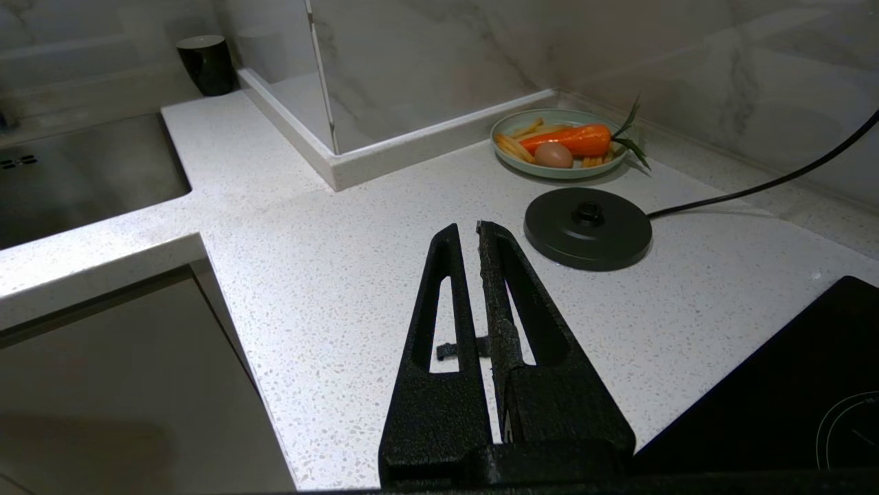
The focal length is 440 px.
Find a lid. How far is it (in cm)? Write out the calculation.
Pixel: (587, 225)
Endpoints: (524, 222), (651, 236)
Size in pixels = sqrt((651 - 524)^2 + (236 - 222)^2) = 128 px
True size ≈ 13.7 cm
Distance = focal length * true size / size in pixels = 440 * 13.7 / 128 = 47.1 cm
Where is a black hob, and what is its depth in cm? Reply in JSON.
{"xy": [785, 416], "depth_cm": 32.5}
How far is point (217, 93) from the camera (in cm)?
89.3
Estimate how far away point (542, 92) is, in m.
0.74
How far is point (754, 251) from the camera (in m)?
0.47
